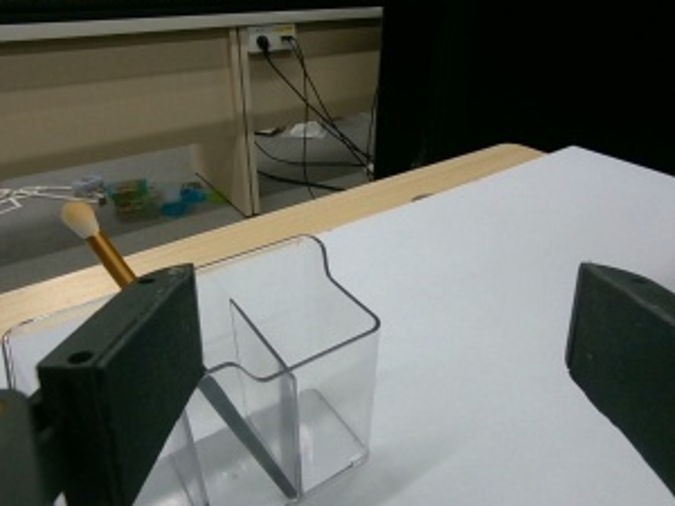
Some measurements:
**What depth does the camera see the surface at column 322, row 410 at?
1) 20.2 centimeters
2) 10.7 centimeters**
1

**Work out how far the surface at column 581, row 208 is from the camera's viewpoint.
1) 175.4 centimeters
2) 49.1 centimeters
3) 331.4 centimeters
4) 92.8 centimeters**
2

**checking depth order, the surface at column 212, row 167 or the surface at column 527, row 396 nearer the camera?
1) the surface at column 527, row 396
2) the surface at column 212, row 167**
1

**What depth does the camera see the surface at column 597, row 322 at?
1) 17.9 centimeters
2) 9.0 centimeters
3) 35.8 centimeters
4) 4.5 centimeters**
2

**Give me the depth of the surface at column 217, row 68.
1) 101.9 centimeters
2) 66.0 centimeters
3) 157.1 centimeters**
3

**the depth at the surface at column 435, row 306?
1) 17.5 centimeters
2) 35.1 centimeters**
2

